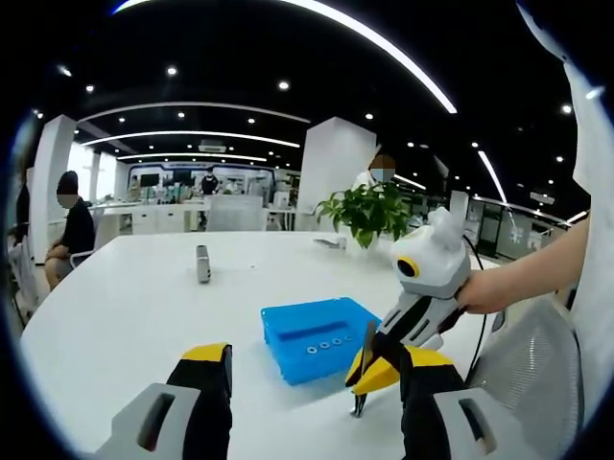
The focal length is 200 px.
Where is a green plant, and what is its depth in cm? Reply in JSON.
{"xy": [374, 211], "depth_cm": 72.3}
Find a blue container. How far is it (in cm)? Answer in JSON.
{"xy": [314, 339], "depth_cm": 31.1}
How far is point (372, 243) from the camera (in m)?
0.790
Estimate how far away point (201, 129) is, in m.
3.424
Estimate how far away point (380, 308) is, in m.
0.444
